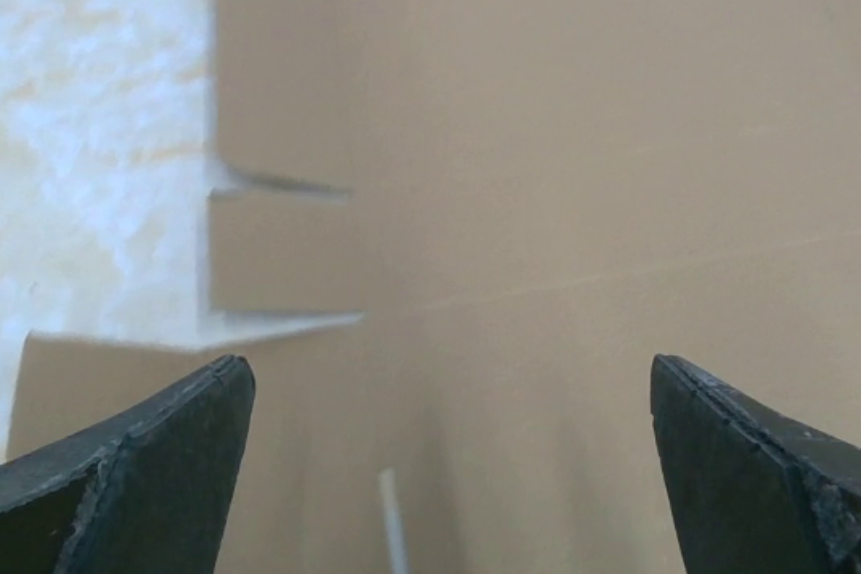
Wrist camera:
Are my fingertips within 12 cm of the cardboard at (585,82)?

no

